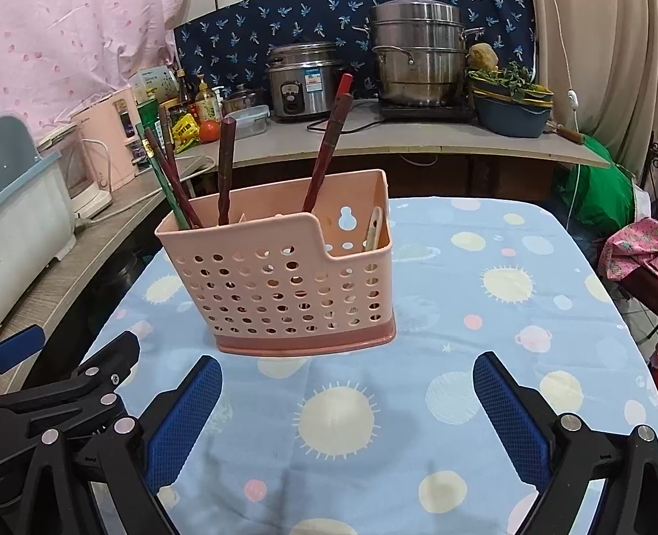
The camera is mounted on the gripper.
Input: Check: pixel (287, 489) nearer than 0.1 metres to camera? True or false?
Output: false
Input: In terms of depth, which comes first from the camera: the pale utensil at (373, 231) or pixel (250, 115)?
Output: the pale utensil at (373, 231)
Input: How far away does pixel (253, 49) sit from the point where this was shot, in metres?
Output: roughly 0.995 metres
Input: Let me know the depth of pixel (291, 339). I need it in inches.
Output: roughly 11.1 inches
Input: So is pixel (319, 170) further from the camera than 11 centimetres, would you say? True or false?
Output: true
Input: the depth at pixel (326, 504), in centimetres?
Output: roughly 17.7 centimetres
